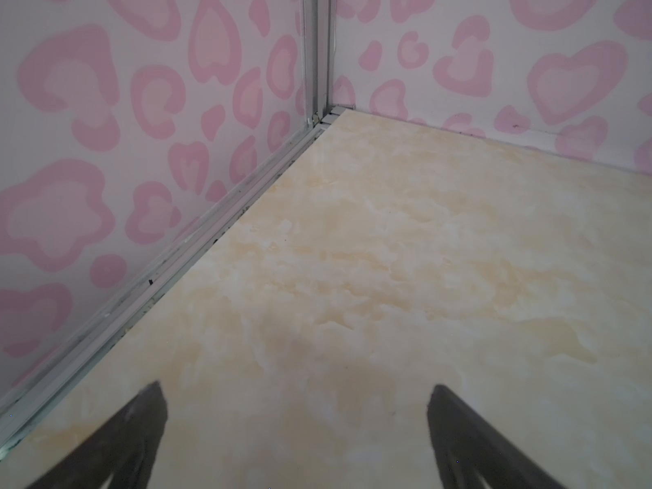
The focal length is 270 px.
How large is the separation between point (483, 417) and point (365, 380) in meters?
0.069

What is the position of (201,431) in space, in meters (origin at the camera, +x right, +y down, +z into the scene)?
(-0.076, 0.107, 0.159)

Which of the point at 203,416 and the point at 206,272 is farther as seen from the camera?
the point at 206,272

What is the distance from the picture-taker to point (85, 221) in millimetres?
213

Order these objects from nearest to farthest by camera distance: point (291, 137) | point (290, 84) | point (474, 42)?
1. point (474, 42)
2. point (290, 84)
3. point (291, 137)

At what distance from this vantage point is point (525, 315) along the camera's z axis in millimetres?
216

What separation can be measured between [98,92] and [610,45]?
1.514 ft

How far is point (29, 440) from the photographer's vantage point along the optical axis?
14.8cm

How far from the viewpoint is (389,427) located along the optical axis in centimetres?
16.7

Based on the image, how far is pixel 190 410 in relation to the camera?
0.542ft

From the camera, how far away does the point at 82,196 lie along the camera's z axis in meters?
0.206

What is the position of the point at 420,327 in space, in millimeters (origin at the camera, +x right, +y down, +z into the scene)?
(66, 56, 206)

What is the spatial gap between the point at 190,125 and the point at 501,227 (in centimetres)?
31.8

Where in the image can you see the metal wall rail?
(205, 242)

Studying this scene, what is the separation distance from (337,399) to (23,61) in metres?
0.283

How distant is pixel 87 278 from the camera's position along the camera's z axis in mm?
230

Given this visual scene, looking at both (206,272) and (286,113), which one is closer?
(206,272)

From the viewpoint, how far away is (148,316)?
20.2cm
